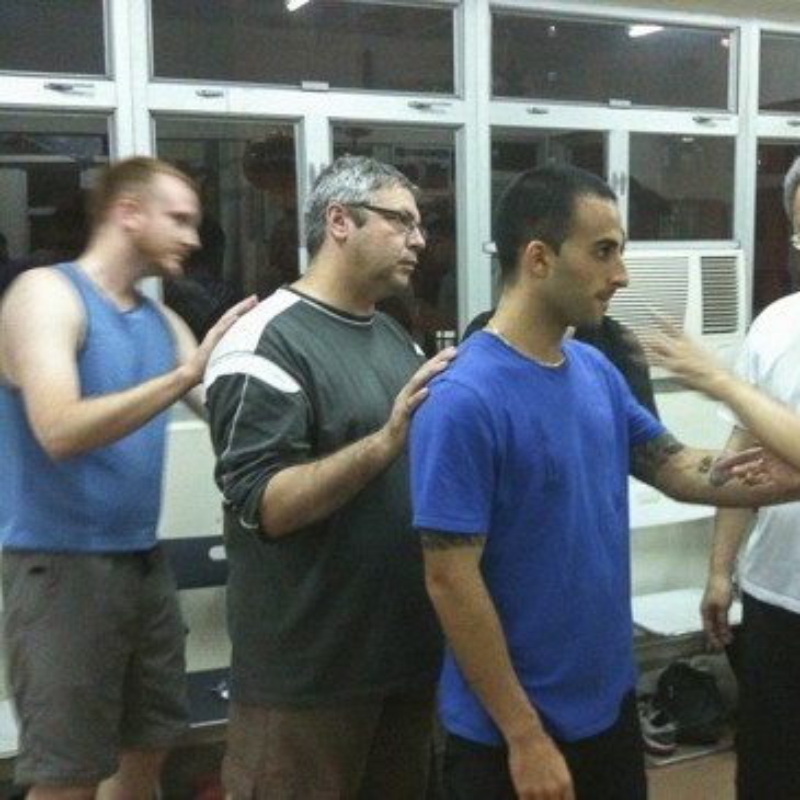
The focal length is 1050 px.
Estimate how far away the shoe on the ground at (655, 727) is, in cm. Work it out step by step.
Edge pixels: (651, 698), (662, 757)
Actual size ≈ 20.3 cm
Apparent size = √((662 − 651)² + (757 − 698)²) = 60 px
Distance from the camera = focal length × actual size ÷ apparent size = 1050 × 20.3 ÷ 60 = 355.2 cm
